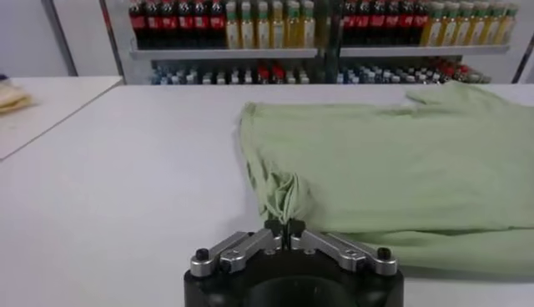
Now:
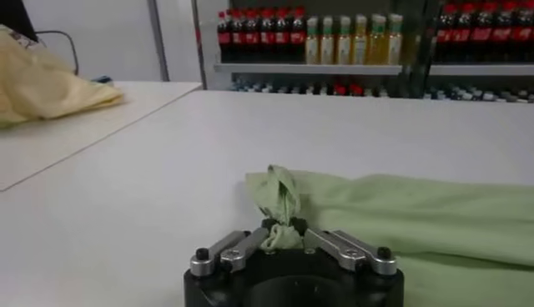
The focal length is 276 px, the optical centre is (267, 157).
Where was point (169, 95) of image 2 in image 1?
[87, 93]
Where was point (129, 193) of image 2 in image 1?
[65, 204]
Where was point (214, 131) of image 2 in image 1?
[144, 130]
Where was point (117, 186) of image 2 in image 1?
[48, 198]
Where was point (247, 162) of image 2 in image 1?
[183, 158]
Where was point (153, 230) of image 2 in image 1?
[100, 235]
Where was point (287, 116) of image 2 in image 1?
[215, 109]
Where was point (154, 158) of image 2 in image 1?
[85, 164]
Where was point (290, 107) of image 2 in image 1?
[218, 99]
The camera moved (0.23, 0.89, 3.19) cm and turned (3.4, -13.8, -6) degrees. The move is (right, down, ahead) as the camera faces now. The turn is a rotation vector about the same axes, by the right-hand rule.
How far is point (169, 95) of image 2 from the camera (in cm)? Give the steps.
Match in image 1: (87, 93)
Lens distortion: small
Corrected for the turn = (87, 93) rotated by (-3.4, 13.8, 6) degrees = (177, 103)
Disparity in x = 177 - 169 = 8 px, too small to triangulate
Depth ≈ 51.4 cm
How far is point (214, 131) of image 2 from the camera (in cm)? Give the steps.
Match in image 1: (144, 130)
Lens distortion: small
Corrected for the turn = (144, 130) rotated by (-3.4, 13.8, 6) degrees = (220, 139)
Disparity in y = 139 - 131 = 8 px, too small to triangulate
Depth ≈ 36.7 cm
